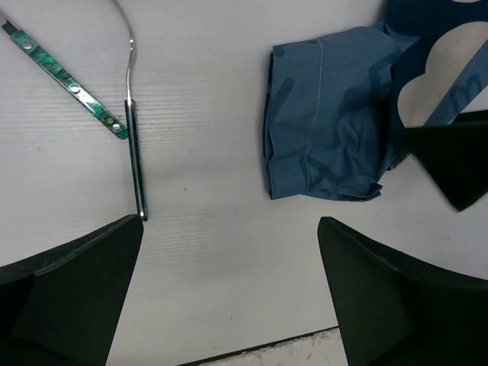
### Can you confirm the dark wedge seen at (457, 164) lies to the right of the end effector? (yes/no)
Yes

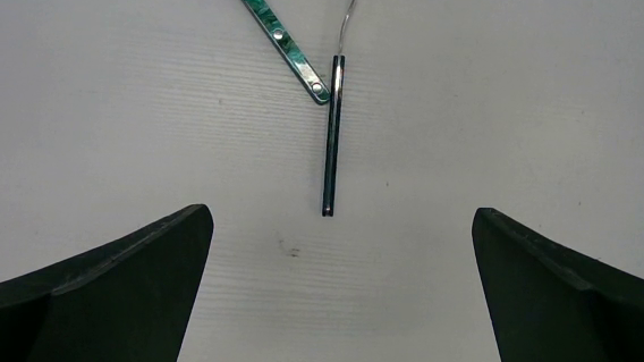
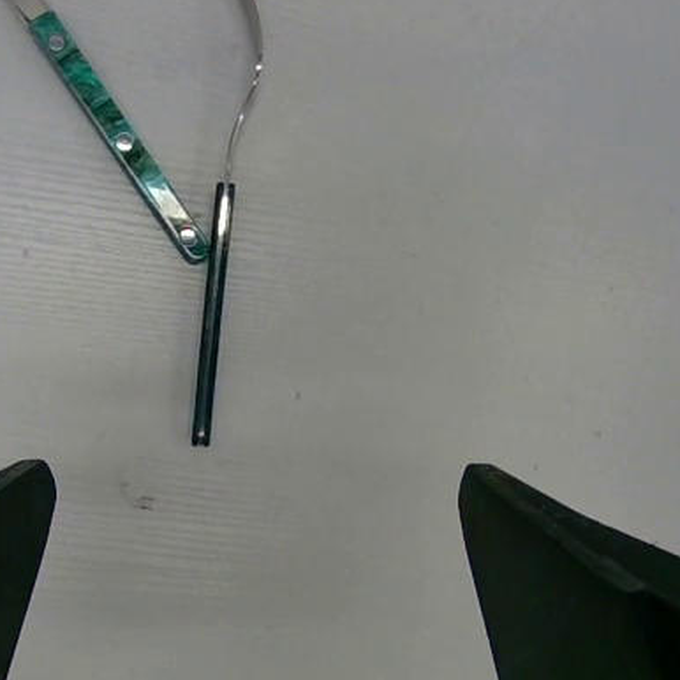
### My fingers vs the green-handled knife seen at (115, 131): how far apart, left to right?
Left: 6.4 cm

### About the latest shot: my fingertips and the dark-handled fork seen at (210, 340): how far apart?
15.9 cm

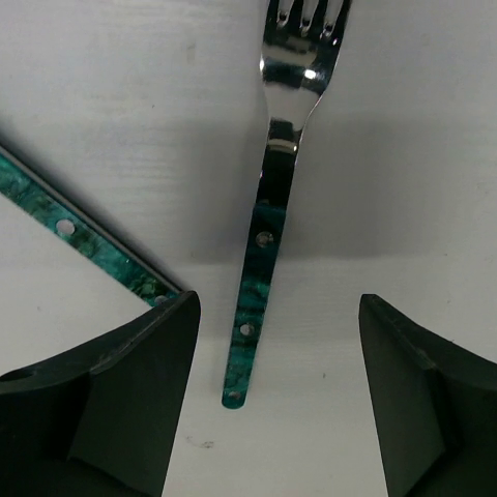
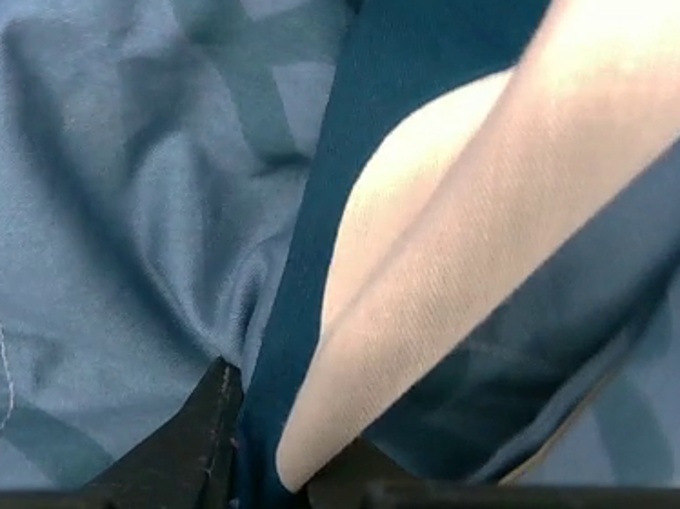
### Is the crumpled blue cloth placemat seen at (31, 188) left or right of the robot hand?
Left

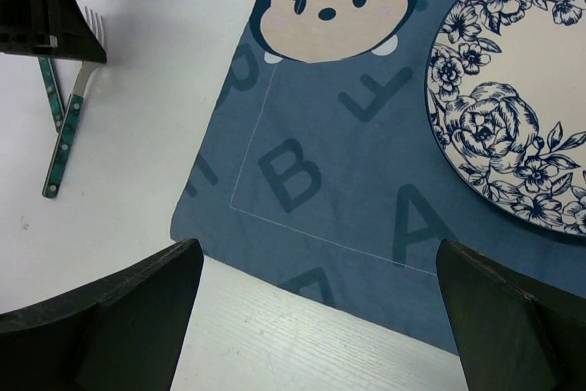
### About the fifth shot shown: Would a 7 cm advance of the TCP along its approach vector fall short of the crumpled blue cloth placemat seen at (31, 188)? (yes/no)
No

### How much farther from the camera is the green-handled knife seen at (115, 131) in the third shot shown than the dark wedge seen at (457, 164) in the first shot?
7.4 cm

